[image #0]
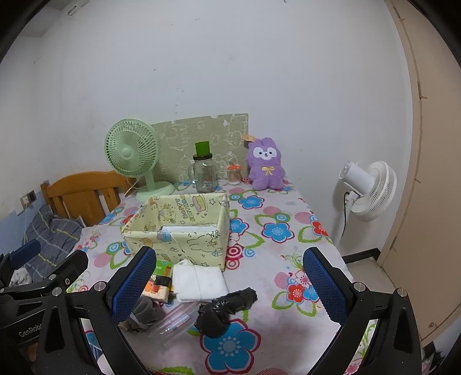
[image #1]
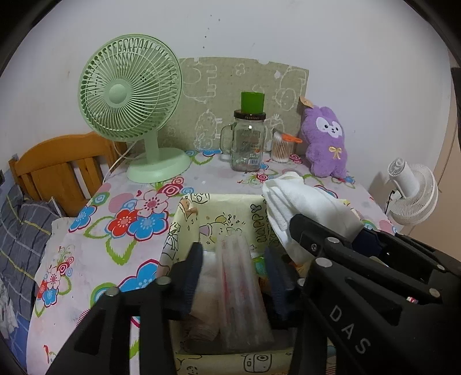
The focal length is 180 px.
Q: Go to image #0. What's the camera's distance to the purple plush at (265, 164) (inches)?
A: Around 24.6 inches.
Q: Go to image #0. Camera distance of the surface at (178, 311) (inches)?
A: Around 8.7 inches.
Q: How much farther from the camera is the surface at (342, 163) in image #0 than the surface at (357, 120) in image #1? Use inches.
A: 11.0 inches.
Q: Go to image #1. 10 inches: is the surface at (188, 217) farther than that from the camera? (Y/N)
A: N.
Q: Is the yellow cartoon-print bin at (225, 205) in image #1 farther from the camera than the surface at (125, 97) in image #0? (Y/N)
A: N.
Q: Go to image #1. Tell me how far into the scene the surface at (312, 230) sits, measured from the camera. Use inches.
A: Around 3.9 inches.
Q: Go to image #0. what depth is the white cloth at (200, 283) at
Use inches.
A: Around 9.9 inches.
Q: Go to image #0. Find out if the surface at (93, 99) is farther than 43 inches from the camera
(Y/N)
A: N.
